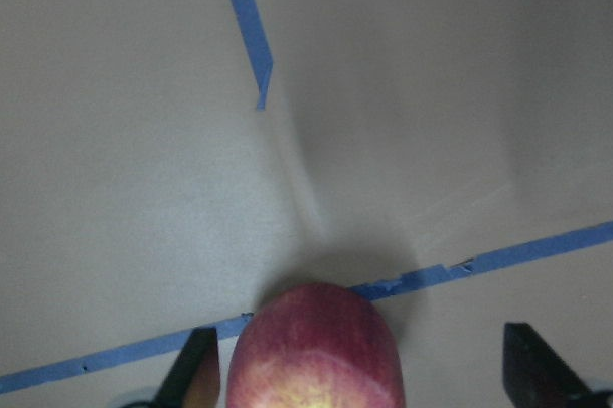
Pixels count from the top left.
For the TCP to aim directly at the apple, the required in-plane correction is 0.014 m to the left and 0.012 m down.
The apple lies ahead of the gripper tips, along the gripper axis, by 0.014 m.
